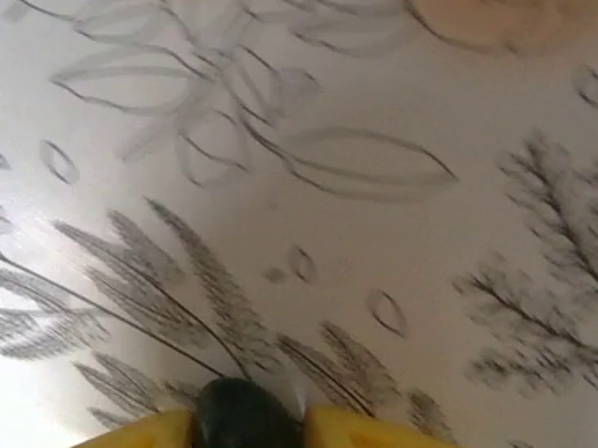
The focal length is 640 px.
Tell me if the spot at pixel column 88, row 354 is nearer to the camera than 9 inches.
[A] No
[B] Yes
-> B
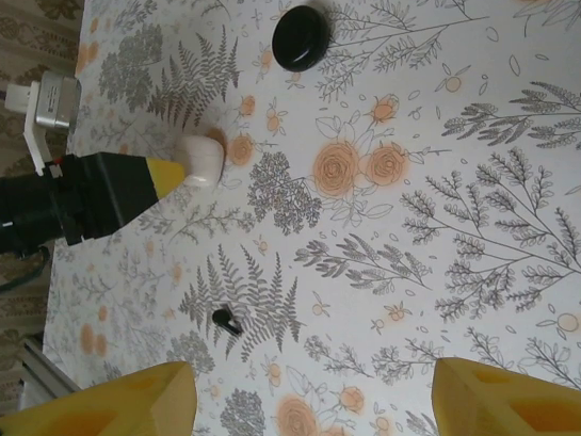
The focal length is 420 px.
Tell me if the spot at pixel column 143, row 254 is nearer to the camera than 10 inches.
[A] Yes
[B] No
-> B
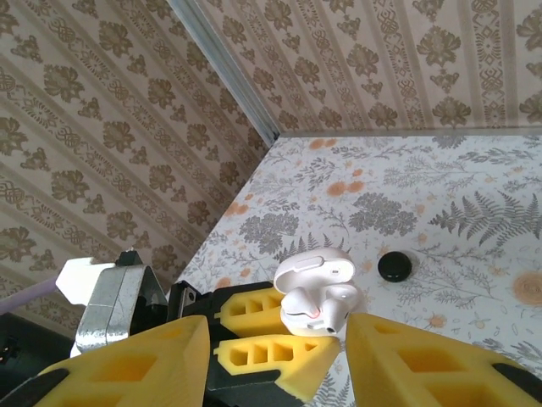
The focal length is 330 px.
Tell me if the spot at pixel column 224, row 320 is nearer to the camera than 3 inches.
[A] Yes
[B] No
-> B
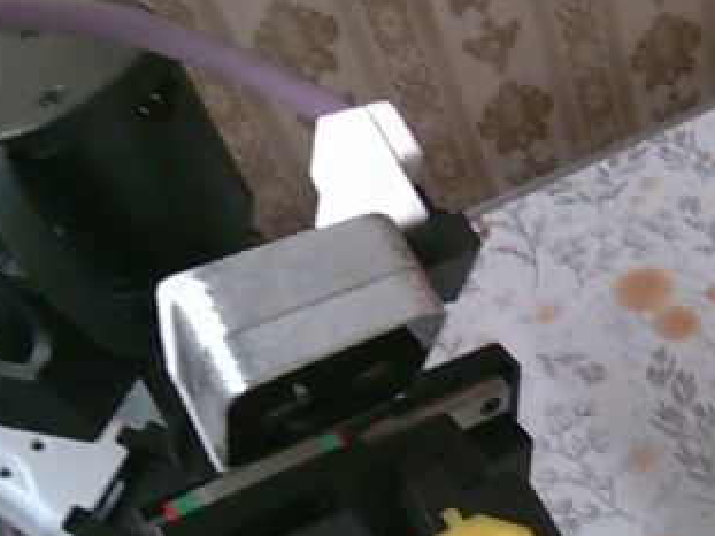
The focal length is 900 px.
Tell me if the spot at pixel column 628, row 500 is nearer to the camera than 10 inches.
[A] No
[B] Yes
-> A
